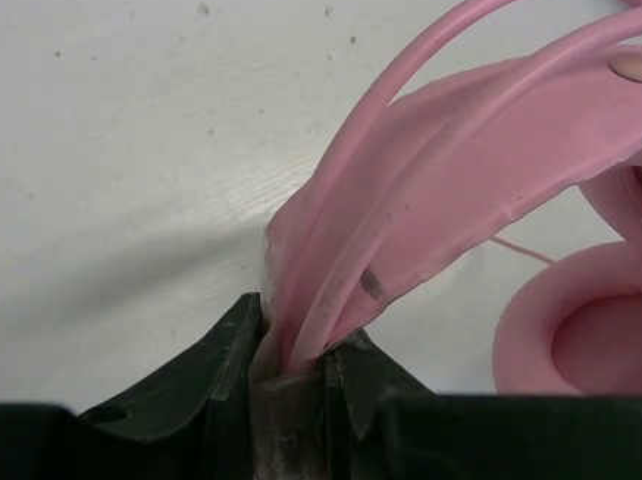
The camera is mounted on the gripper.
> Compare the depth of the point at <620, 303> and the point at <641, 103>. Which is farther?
the point at <620, 303>
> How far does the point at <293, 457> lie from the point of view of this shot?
11.8 centimetres
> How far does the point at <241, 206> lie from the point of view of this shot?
36.9 centimetres
